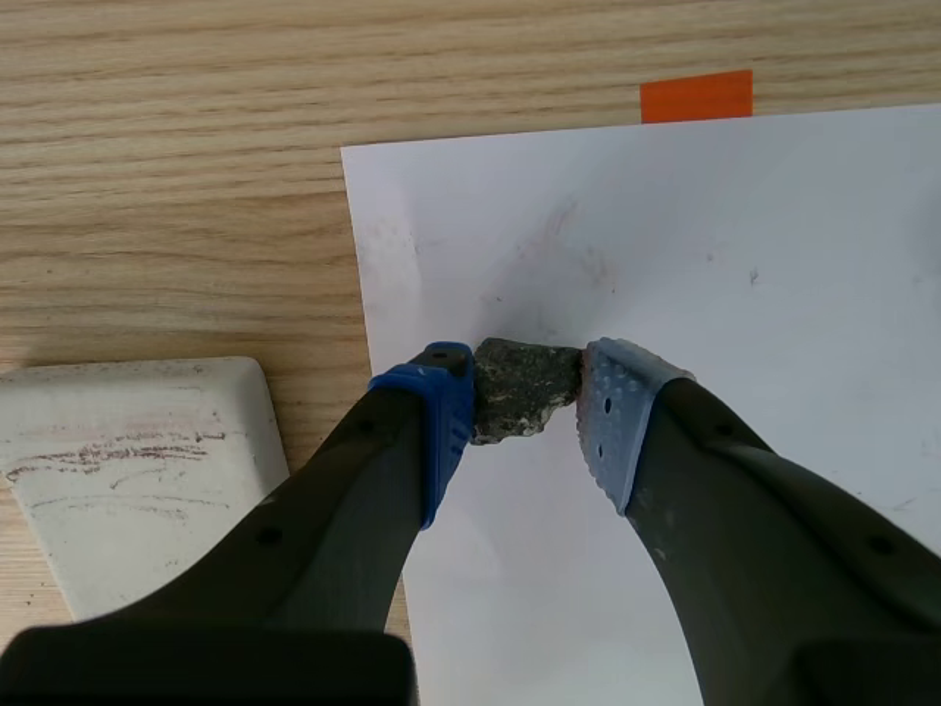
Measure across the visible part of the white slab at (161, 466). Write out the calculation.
Actual size ≈ 6.3 cm
Opposite edges: (17, 503), (280, 437)
Size in the image = √((280 - 17)² + (503 - 437)²) = 271 px
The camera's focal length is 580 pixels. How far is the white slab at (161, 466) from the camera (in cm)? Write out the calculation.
Distance from the camera = focal length · actual size / size in the image = 580 · 6.3 / 271 = 13.5 cm
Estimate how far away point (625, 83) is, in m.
0.106
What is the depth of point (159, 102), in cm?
11.1
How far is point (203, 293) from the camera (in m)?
0.125
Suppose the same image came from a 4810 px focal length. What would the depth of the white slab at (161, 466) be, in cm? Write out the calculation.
Distance from the camera = focal length · actual size / size in the image = 4810 · 6.3 / 271 = 111.8 cm
